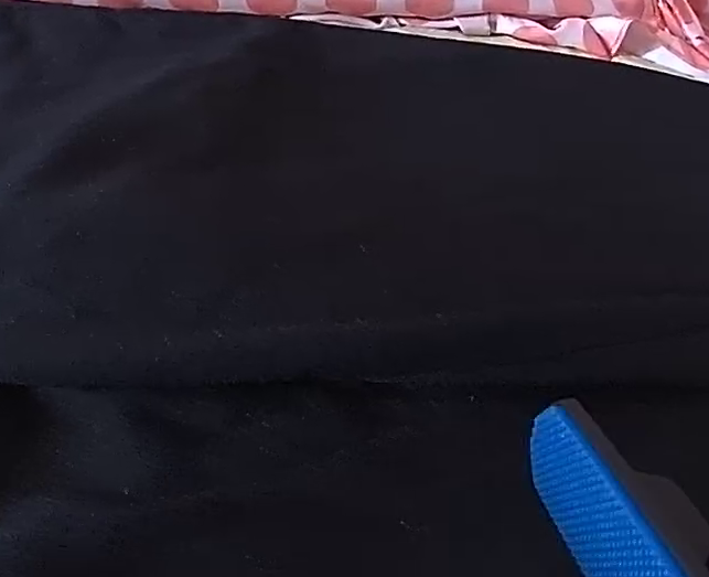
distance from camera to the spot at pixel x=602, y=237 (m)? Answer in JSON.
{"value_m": 0.202}
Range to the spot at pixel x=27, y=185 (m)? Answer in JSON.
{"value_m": 0.201}
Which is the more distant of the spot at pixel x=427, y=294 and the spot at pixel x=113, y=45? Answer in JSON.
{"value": "spot at pixel x=113, y=45"}
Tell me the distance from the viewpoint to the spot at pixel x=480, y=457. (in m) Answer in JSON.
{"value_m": 0.155}
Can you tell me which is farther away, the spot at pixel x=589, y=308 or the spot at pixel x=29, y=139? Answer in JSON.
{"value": "spot at pixel x=29, y=139"}
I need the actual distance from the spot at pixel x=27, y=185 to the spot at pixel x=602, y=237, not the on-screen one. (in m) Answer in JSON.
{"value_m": 0.185}
